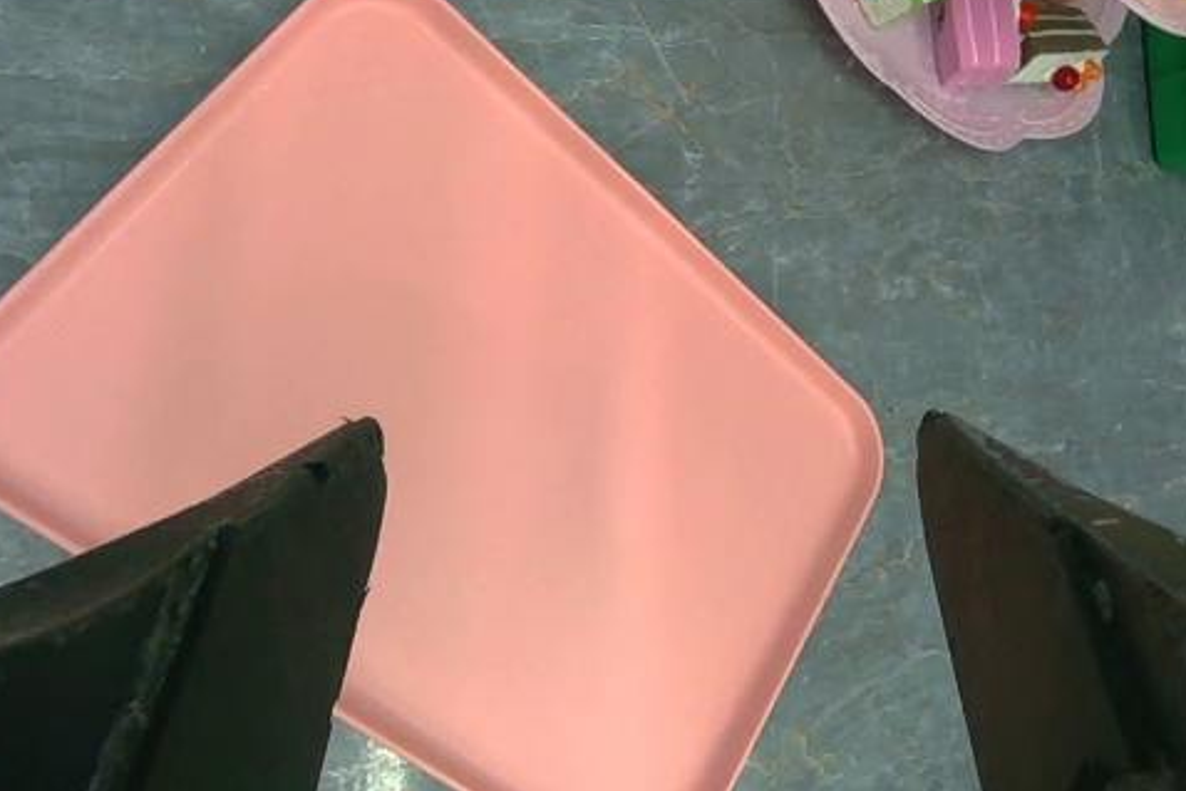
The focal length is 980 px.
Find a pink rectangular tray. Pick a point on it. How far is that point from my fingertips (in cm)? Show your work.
Where the fingertips would meet: pixel (646, 451), depth ≈ 14.9 cm
Pink rectangular tray: pixel (378, 231), depth ≈ 34.7 cm
Ahead = object depth − fingertip depth = 34.7 − 14.9 = 19.8 cm
Right of the fingertips ≈ -9.8 cm
Down from the fingertips ≈ -5.2 cm
Straight-line distance = √(ahead² + right² + down²) = √(19.8² + (-9.8)² + (-5.2)²) = 22.7 cm
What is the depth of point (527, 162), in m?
0.38
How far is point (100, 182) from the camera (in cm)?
30.6
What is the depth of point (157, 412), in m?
0.30
